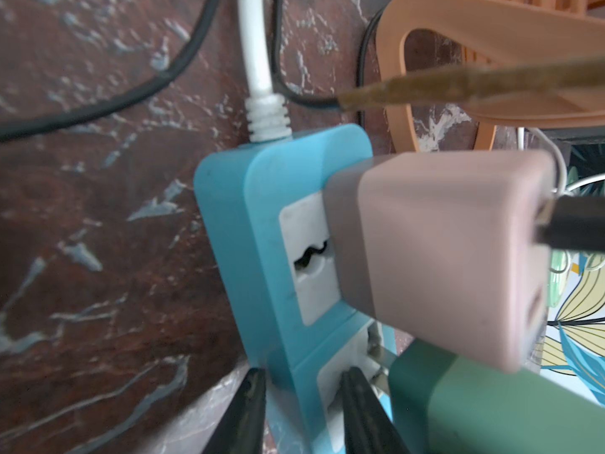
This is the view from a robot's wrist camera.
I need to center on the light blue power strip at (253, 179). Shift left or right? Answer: left
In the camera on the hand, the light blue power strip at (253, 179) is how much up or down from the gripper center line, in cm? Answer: 6.6 up
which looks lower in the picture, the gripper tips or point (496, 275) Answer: the gripper tips
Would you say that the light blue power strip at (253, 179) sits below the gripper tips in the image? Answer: no
